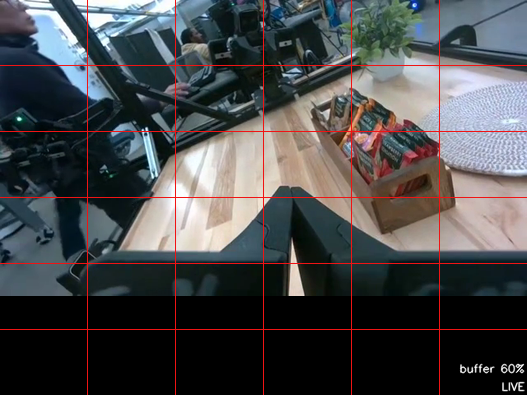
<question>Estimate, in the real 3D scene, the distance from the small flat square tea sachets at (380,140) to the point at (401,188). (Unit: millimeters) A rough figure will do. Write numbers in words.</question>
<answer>Sixty-four millimetres</answer>
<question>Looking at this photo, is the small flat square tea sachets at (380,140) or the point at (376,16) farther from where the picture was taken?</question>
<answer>The point at (376,16)</answer>
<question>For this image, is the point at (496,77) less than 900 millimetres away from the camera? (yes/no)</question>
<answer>Yes</answer>
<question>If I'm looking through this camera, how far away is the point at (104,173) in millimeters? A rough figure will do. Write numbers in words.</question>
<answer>Eight hundred twenty millimetres</answer>
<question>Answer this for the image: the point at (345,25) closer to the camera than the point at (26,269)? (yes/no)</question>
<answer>Yes</answer>
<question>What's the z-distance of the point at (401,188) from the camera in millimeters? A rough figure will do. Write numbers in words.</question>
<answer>Two hundred fifty-five millimetres</answer>
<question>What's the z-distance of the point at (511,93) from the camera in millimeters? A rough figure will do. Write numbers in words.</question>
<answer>Three hundred fifty-six millimetres</answer>
